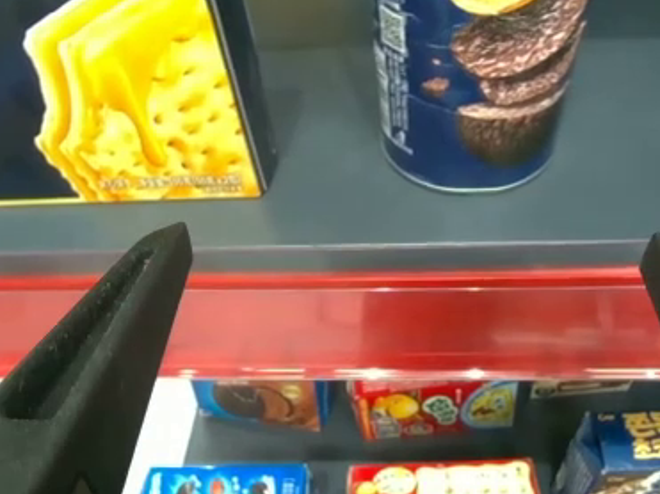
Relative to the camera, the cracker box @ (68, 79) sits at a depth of 18.4 centimeters.
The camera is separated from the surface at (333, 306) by 19.5 centimeters.
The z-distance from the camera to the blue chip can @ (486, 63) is 16.9 centimeters.
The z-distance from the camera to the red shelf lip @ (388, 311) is 19.3 centimeters.
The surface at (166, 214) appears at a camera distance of 21.4 centimeters.
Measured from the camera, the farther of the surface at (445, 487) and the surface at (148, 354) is the surface at (445, 487).
